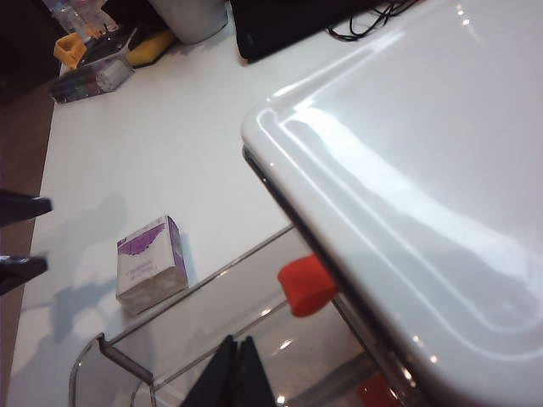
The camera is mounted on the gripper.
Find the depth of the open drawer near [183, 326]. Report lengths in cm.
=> Around 29.7 cm.
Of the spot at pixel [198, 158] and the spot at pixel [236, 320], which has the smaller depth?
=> The spot at pixel [236, 320] is closest.
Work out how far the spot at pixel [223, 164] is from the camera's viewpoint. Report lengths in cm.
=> The camera is 43.9 cm from the spot at pixel [223, 164].
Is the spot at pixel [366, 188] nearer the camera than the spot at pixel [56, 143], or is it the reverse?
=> That would be the spot at pixel [366, 188].
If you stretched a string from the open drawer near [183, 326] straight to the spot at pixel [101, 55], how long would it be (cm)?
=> ~78.1 cm
